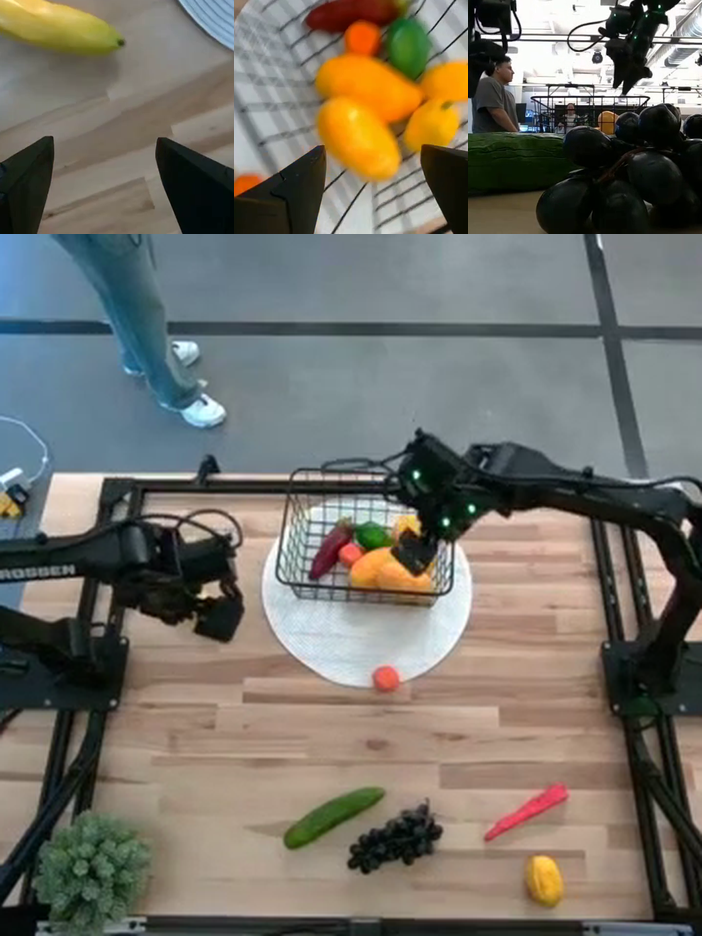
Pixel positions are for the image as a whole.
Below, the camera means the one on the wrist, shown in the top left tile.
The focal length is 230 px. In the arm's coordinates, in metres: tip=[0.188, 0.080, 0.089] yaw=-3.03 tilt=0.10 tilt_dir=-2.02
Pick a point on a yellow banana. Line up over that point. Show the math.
Yellow banana: at (27, 18)
Where the gripper would land: (93, 99)
Error right in the image ≈ -0.049 m
Error up in the image ≈ 0.067 m
Image right, in the arm's axes = (cos(yaw), sin(yaw)) = (cos(-3.03), sin(-3.03)) = (-0.994, -0.111)
Image up, in the arm's axes = (-sin(yaw), cos(yaw)) = (0.111, -0.994)
Move = error right · image right + error up · image up = -0.049 · (-0.994, -0.111) + 0.067 · (0.111, -0.994) = (0.056, -0.061) m
Goal = tip + move = (0.188, 0.080) + (0.056, -0.061) = (0.244, 0.019) m
Length of the move = √(0.056² + (-0.061)²) = 0.083 m
Already lined up (within 0.02 m)? 0.083 ≥ 0.02, so no
